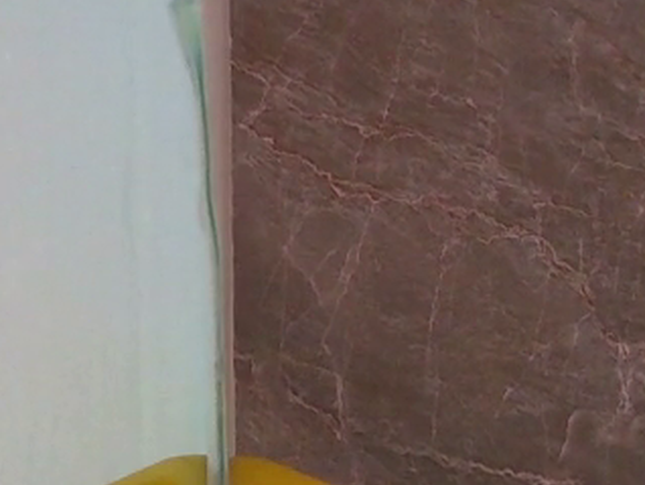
Find the real distance, not the image one, between the spot at pixel (607, 145) and the spot at pixel (404, 441). [cm] Return JSON.
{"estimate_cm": 10.8}
How much is the distance from the spot at pixel (376, 469) to the spot at pixel (289, 122)? [cm] Return JSON.
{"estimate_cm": 8.9}
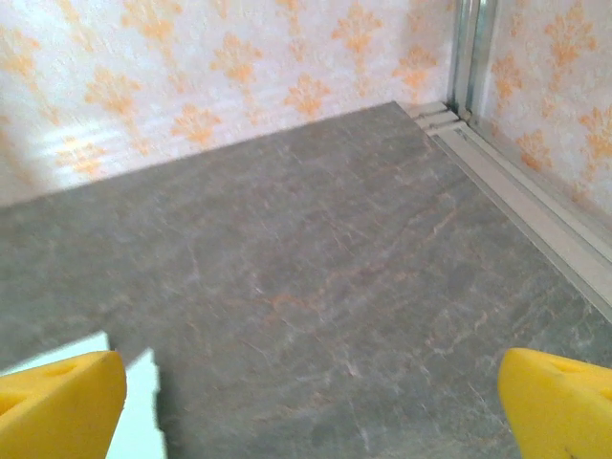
Find the real distance, not the image one, between the spot at pixel (155, 81) and the spot at pixel (180, 101). [cm] Return JSON.
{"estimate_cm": 3.3}
How much is the distance from the spot at pixel (72, 194) to the spot at pixel (544, 232)? [cm] Return JSON.
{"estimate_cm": 51.4}
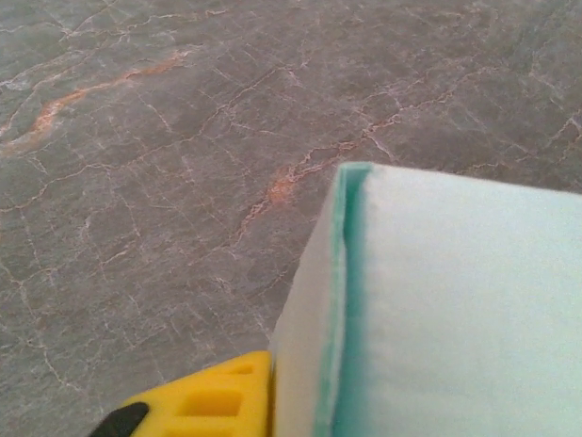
Find the real distance, not the image one, between the spot at pixel (25, 396) and the spot at pixel (141, 333). [cm] Return JSON.
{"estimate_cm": 3.7}
How much is the distance from the spot at pixel (107, 304) to the spot at pixel (122, 118)? [cm] Return JSON.
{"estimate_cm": 9.3}
